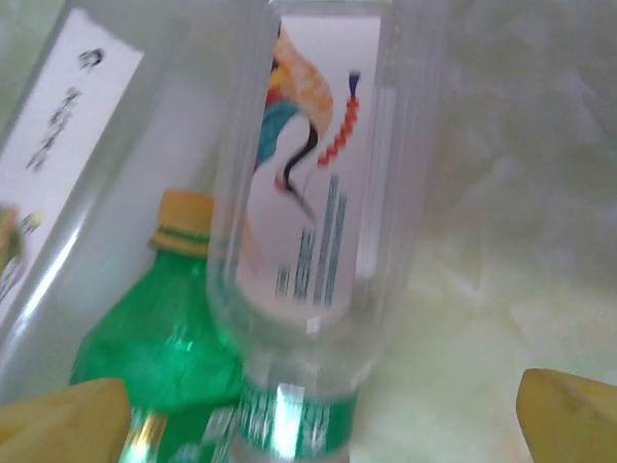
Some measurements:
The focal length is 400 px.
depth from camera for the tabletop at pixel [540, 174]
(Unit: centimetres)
13.8 centimetres
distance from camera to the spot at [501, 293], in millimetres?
141 millimetres
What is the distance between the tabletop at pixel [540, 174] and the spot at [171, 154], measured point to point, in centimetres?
14.4 centimetres
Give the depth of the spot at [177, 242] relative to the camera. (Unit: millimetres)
130 millimetres
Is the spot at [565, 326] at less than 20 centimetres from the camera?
yes
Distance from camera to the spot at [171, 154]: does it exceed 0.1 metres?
yes
